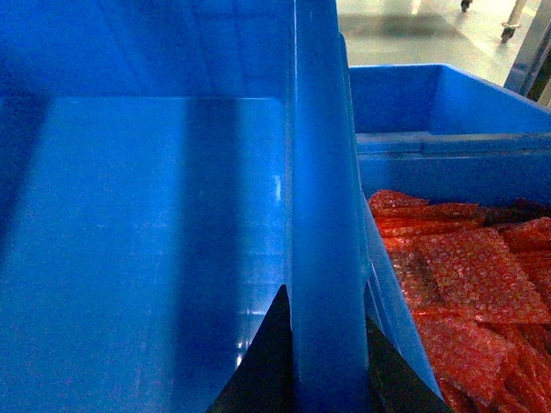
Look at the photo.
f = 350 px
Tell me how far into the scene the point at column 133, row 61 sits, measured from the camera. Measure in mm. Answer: The point at column 133, row 61 sits about 261 mm away.
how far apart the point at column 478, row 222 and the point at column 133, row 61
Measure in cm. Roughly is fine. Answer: They're about 40 cm apart.
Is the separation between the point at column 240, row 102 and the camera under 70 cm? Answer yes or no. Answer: yes
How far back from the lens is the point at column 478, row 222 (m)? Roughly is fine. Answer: It's roughly 0.41 m from the lens.
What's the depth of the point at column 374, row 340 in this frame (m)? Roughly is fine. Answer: Somewhere near 0.07 m.
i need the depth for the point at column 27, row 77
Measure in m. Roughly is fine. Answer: 0.28 m from the camera.
